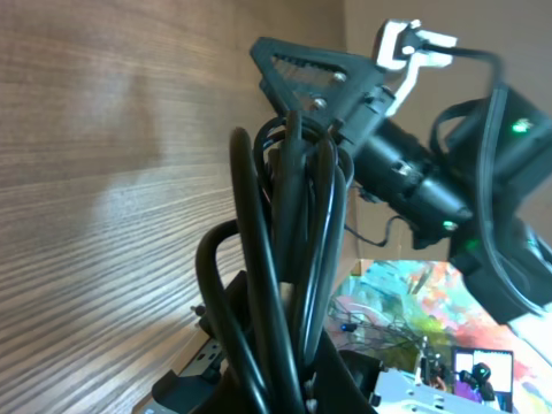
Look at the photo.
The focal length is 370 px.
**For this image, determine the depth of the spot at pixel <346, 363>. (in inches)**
16.9 in

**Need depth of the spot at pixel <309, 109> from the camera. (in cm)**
23.9 cm

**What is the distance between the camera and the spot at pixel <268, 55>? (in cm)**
24.4 cm

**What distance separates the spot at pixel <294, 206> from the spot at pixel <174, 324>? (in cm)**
30.7 cm

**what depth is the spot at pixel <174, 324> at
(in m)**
0.368 m

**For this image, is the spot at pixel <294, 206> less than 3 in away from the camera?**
no

